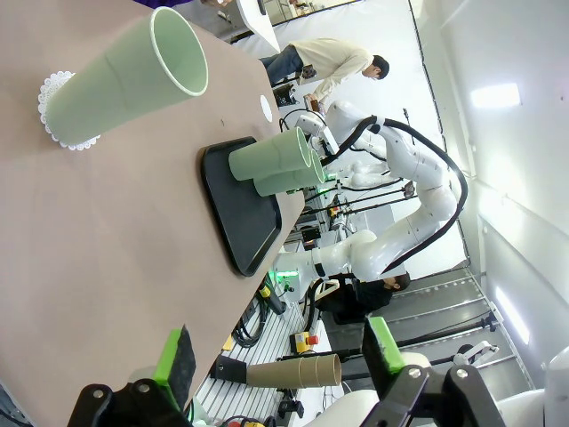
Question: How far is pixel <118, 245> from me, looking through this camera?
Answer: Its depth is about 13 in.

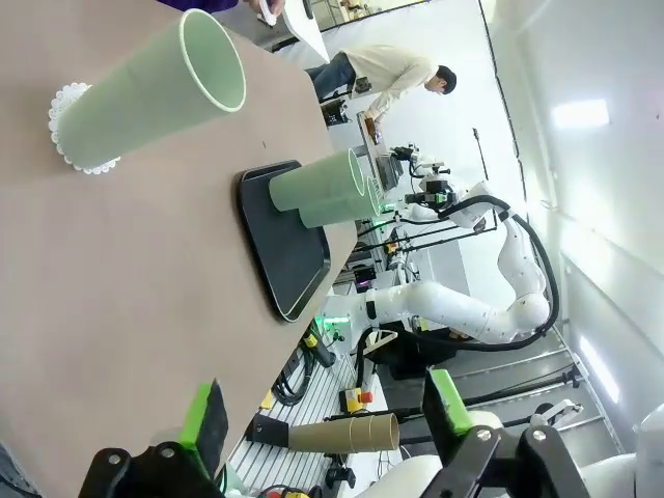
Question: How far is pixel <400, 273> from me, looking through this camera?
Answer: Its depth is about 109 in.

